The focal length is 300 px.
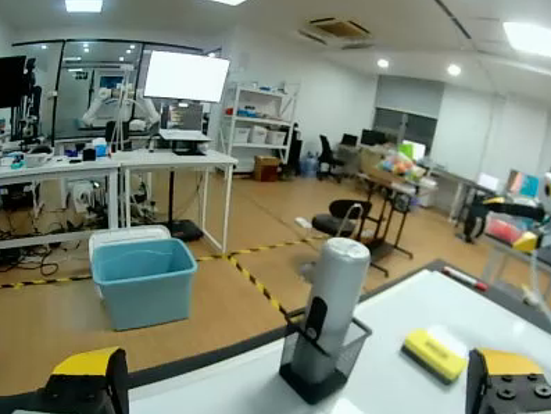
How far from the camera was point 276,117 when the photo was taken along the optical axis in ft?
16.96

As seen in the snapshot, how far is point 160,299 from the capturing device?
1.33m

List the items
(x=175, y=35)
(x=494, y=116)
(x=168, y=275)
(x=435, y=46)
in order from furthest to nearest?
(x=175, y=35) → (x=494, y=116) → (x=435, y=46) → (x=168, y=275)

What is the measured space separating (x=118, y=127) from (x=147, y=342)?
2.00m

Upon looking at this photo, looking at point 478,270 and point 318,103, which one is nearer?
point 478,270

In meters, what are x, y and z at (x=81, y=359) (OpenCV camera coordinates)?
(-0.068, 0.050, 0.074)

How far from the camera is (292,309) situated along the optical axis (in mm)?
1722

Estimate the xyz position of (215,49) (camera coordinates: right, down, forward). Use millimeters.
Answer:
(-1137, -2893, 4771)

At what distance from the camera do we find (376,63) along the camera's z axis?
15.405 ft

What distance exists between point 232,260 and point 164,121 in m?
1.18

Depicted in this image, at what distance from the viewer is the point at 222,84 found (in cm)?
212.6

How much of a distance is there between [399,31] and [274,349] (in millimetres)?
4083

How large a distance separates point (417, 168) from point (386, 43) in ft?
8.96

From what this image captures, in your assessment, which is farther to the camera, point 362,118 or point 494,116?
point 362,118

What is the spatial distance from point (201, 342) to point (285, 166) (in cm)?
405.3

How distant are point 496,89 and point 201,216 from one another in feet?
16.15

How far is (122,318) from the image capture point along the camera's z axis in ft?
4.10

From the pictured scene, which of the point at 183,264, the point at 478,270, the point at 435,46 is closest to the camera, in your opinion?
the point at 183,264

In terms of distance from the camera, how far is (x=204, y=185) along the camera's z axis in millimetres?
2390

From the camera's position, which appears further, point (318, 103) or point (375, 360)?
point (318, 103)

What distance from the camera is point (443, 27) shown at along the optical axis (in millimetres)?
2534

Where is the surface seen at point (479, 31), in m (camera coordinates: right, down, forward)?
(2.169, -2.015, 2.223)

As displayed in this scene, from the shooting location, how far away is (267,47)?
14.923 feet
